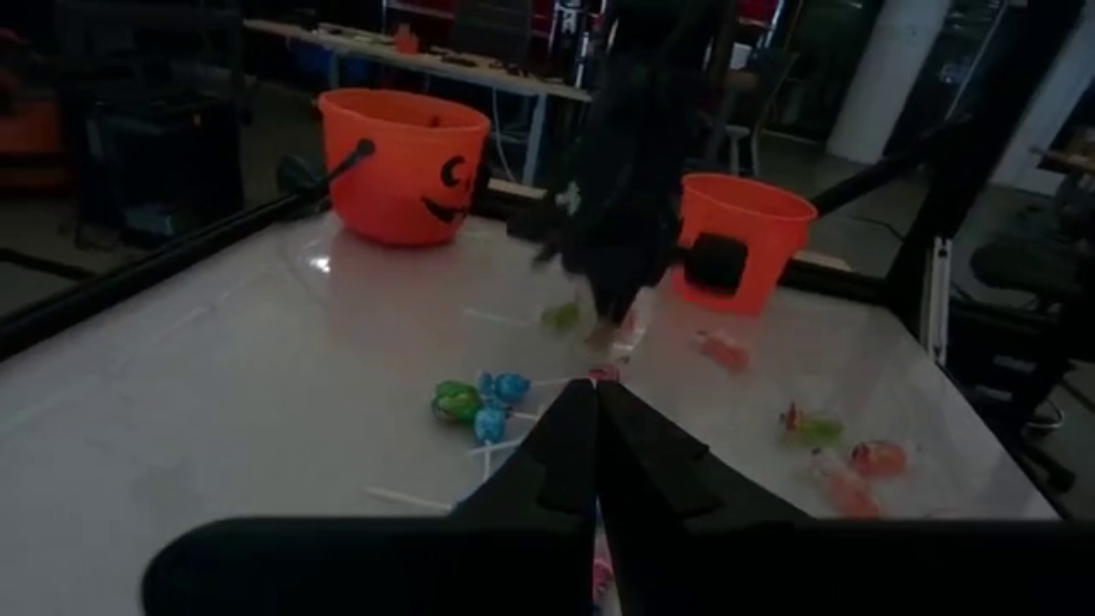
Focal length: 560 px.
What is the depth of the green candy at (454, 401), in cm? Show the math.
Actual size ≈ 3.0 cm
Opposite edges: (434, 396), (479, 407)
Size in pixels = √((479 − 434)² + (407 − 396)²) = 46 px
Distance from the camera = focal length × actual size ÷ size in pixels = 560 × 3.0 ÷ 46 = 36.5 cm
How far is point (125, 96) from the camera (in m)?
2.044
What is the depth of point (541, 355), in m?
0.463
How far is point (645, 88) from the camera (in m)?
0.297
